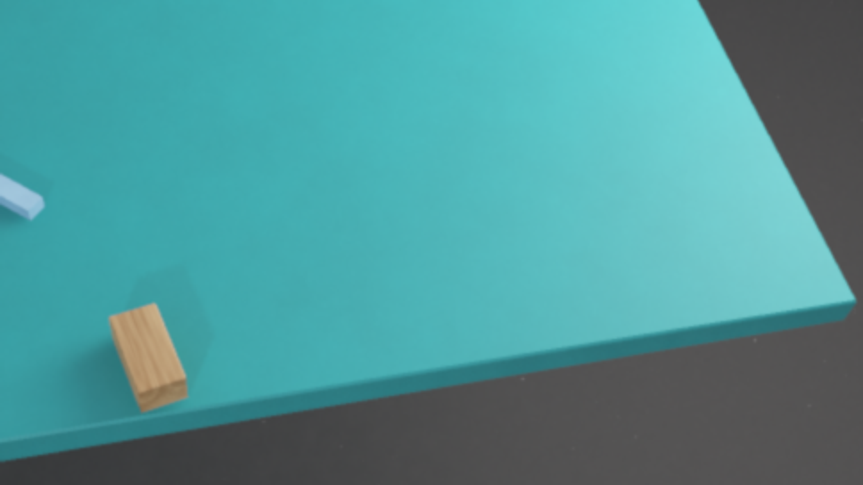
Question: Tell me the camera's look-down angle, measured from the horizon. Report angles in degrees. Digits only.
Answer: 52

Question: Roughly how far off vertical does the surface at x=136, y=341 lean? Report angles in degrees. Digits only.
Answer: 90

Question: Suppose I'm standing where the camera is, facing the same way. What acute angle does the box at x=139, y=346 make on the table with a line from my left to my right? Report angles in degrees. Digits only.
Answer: 65

